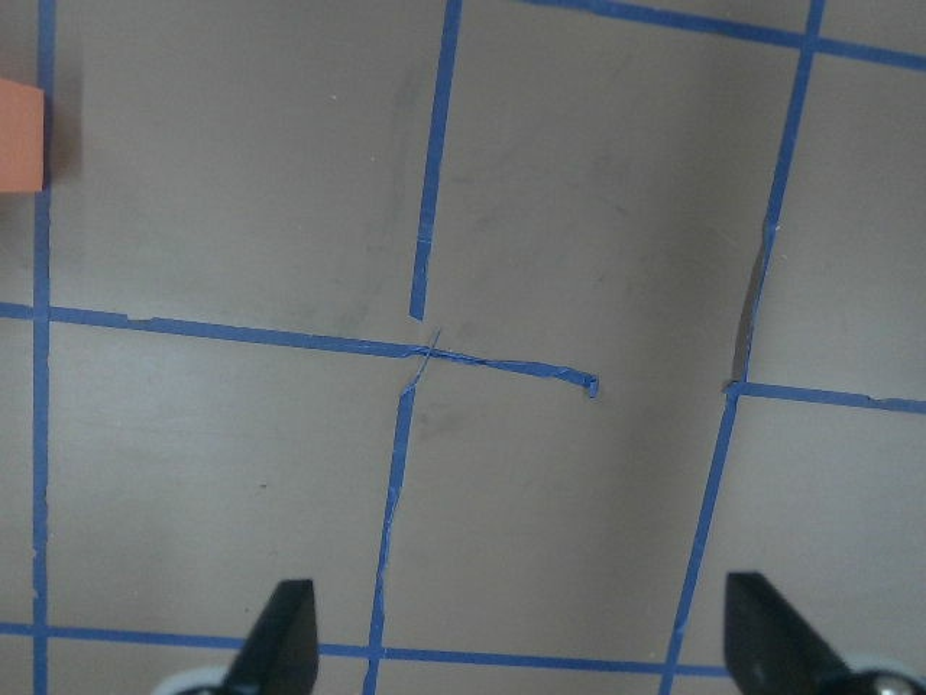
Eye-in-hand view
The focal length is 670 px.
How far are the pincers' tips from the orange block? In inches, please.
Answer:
16.1 inches
